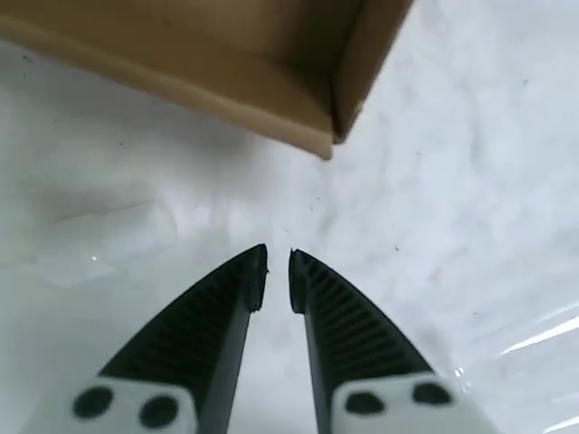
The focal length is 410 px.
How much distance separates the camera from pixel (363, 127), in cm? 13.8
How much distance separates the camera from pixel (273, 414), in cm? 19.8
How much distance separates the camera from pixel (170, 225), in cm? 15.7
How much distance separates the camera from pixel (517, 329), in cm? 16.8
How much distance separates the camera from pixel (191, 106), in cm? 7.5
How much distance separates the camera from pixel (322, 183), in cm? 14.7
